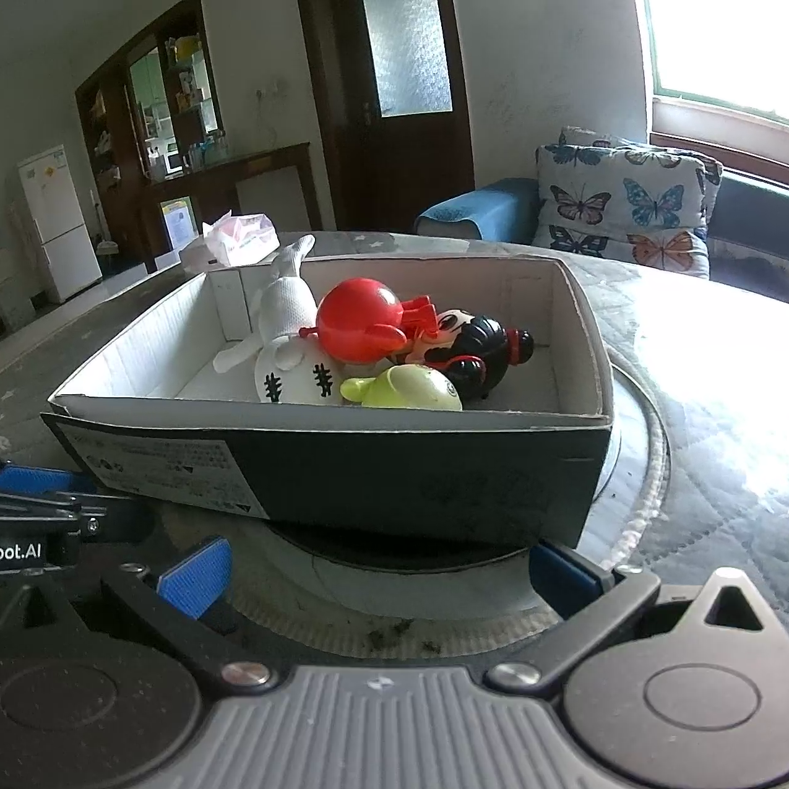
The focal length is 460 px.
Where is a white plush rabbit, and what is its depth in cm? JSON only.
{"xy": [292, 370], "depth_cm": 24.5}
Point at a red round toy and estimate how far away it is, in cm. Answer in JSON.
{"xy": [361, 325], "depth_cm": 23.8}
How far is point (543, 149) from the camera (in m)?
1.332
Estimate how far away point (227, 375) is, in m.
0.340
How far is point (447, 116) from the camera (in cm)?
188.1
